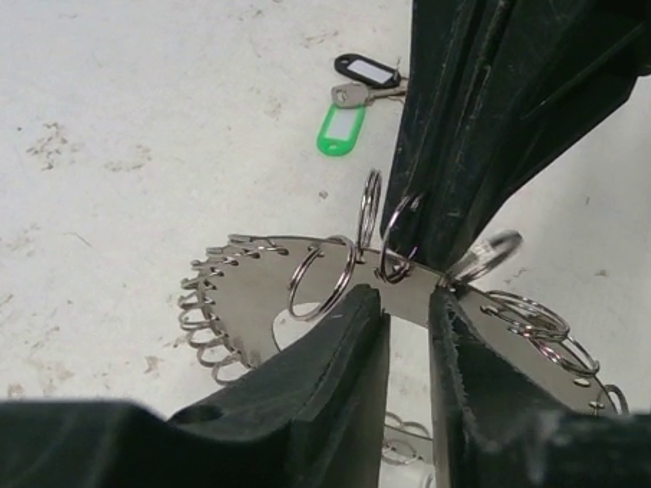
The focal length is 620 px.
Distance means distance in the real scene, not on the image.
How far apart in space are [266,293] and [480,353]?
0.09 metres

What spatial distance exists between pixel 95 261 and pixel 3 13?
237 mm

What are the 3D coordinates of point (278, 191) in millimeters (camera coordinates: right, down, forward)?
(-25, -29, 353)

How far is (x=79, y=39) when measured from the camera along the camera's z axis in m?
0.44

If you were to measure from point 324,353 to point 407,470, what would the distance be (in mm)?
179

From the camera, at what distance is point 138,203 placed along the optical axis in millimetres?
352

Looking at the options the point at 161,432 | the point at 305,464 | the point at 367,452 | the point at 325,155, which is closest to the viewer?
the point at 161,432

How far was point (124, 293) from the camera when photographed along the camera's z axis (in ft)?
1.04

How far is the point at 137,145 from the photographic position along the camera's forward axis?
37.8 centimetres

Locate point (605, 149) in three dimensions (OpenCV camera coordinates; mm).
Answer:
(174, -58, 363)

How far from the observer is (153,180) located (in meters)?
0.36

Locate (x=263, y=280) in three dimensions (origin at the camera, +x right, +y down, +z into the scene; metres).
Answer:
(-0.016, 0.010, 0.177)

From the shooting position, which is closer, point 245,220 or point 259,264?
point 259,264

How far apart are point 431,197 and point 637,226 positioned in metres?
0.24

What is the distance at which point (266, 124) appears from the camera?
0.39 meters

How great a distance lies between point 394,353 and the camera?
0.29 m

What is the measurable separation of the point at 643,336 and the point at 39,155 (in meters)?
0.34

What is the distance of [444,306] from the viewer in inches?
4.84

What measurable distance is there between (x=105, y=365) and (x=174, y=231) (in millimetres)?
77

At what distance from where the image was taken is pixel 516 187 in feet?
0.49

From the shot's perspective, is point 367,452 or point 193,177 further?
point 193,177

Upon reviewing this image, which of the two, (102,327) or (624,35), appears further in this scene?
(102,327)

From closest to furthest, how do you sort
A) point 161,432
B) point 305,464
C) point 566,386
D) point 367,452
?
point 161,432 → point 305,464 → point 367,452 → point 566,386
